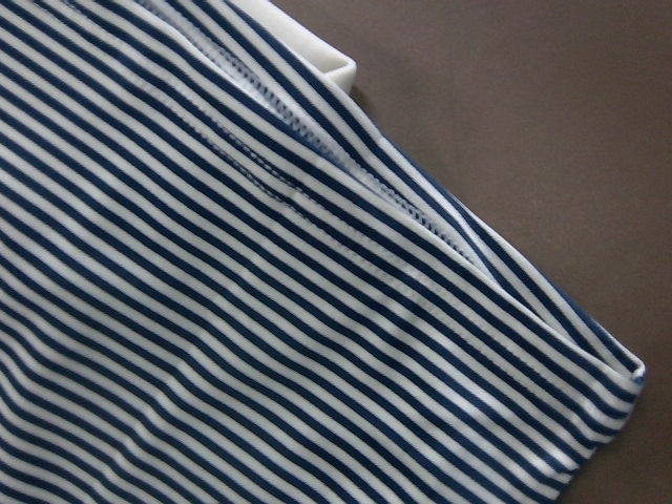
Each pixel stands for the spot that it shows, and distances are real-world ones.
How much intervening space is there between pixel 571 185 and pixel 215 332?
0.420 feet

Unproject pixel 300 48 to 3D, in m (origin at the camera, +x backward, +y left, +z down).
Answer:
(-0.156, 0.012, -0.065)

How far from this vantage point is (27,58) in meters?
0.159

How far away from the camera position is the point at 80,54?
159 mm

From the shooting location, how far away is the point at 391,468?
16.1 centimetres

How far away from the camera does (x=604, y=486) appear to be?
163 mm

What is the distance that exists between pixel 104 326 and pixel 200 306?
32 millimetres

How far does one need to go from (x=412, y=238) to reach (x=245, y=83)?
0.073 meters

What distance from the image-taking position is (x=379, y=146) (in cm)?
15.6

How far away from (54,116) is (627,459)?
0.730 feet

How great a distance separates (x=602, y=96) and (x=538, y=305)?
0.238 feet

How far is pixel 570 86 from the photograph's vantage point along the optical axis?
0.161 meters

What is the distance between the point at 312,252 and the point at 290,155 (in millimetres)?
31

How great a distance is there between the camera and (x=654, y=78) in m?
0.160

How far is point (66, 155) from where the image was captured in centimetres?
16.0

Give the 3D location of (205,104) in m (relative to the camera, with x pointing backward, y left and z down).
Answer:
(-0.155, 0.042, -0.047)

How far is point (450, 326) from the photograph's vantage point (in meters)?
0.161

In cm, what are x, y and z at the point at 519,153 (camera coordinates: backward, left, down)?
(-16.1, -6.0, -3.2)
